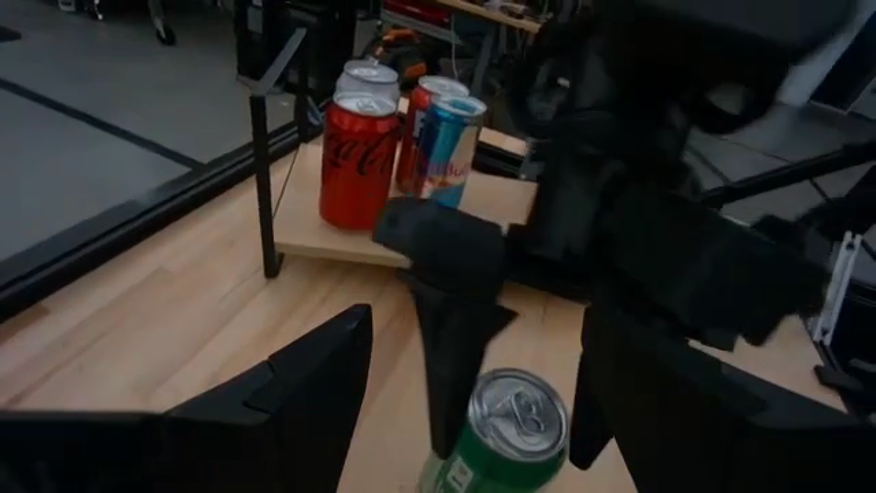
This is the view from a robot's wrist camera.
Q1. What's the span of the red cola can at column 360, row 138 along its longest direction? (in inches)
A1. Roughly 4.9 inches

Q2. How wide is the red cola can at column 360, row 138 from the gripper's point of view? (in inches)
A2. Roughly 2.4 inches

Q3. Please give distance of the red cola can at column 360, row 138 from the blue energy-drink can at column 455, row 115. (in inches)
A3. Roughly 3.3 inches

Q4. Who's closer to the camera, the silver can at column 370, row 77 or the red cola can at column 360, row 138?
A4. The red cola can

